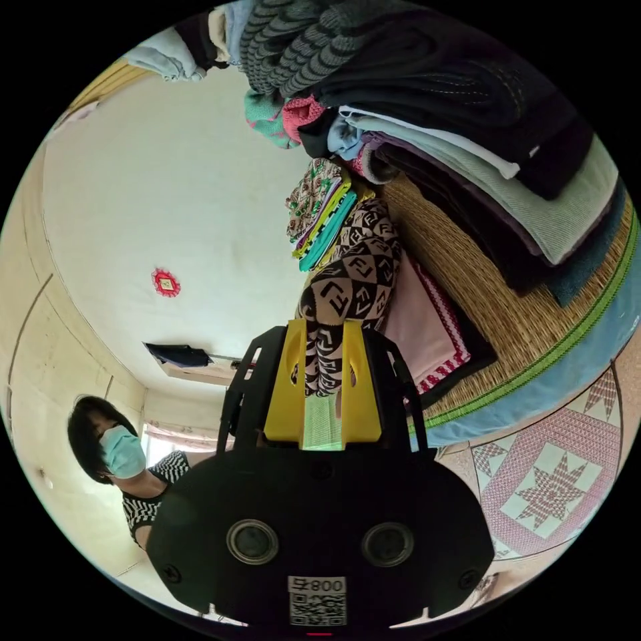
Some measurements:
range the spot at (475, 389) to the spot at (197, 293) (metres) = 1.59
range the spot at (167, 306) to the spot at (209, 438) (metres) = 3.03
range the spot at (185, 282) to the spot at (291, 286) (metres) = 0.80
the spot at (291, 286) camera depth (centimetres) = 128
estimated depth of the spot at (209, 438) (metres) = 2.95
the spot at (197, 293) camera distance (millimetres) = 1237
